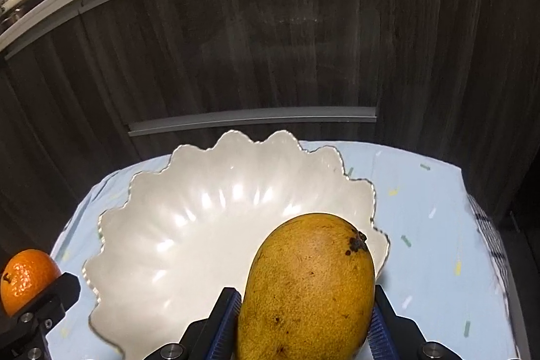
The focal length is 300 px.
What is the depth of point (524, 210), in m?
0.600
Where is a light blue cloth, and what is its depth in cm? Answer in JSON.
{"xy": [438, 279], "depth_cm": 26.7}
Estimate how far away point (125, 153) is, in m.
0.690
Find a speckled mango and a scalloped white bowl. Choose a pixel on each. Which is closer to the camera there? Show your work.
Speckled mango: at (305, 312), depth ≈ 9.0 cm
Scalloped white bowl: at (186, 235), depth ≈ 32.4 cm
Comparison: 9.0 < 32.4
Closer: speckled mango
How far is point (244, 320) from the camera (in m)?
0.101
